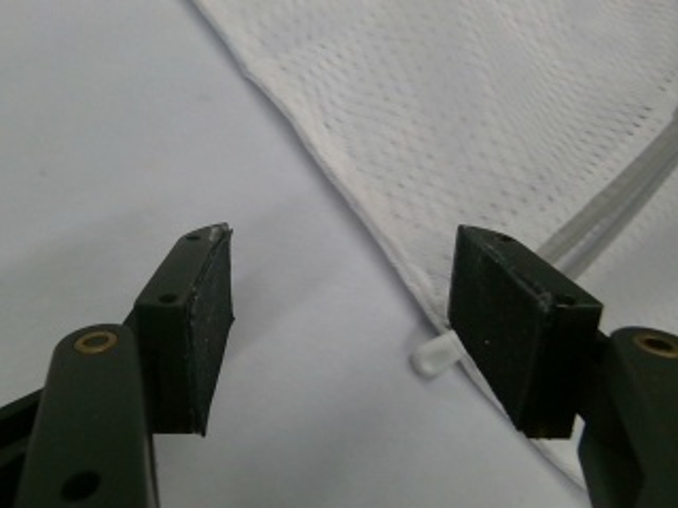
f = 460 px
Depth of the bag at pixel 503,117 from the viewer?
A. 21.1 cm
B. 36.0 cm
A
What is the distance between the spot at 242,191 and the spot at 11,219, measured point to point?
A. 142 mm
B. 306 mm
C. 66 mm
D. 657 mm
C
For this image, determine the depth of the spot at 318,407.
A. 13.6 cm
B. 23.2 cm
A
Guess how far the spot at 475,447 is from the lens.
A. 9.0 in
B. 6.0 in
B
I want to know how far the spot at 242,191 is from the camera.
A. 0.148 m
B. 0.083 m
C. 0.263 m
A
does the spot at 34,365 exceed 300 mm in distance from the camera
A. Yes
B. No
B
